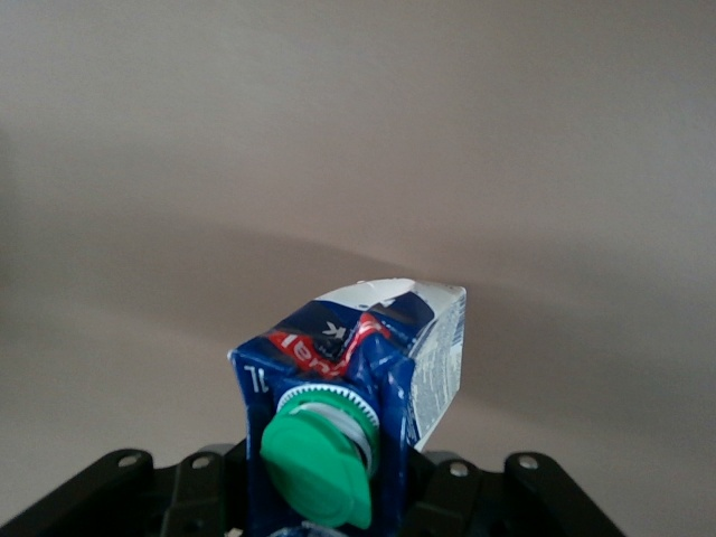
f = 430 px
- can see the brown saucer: Nope.
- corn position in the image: No corn in this image.
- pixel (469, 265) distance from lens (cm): 33.6
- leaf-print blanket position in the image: Not found.
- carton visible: Yep.
